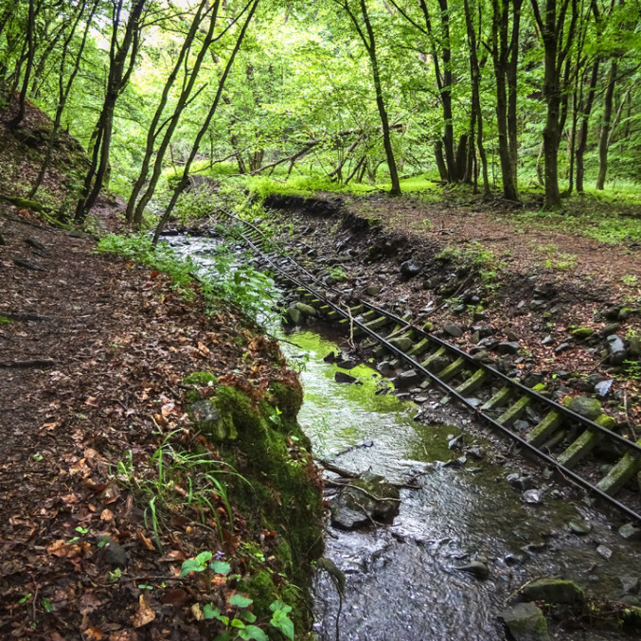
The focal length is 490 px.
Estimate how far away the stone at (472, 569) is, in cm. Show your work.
Edges: (456, 566), (488, 577)
True size: about 30.8 cm
Size in the image = sqrt((488 - 456)^2 + (577 - 566)^2) = 34 px
Depth = focal length * true size / size in the image = 490 * 30.8 / 34 = 443.9 cm
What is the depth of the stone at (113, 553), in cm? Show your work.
Edges: (111, 535), (111, 565)
True size: about 15.3 cm
Size in the image = 565 - 535 = 30 px
Depth = focal length * true size / size in the image = 490 * 15.3 / 30 = 249.9 cm
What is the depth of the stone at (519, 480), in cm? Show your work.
Edges: (506, 477), (533, 486)
True size: about 33.0 cm
Size in the image = sqrt((533 - 506)^2 + (486 - 477)^2) = 28 px
Depth = focal length * true size / size in the image = 490 * 33.0 / 28 = 577.5 cm
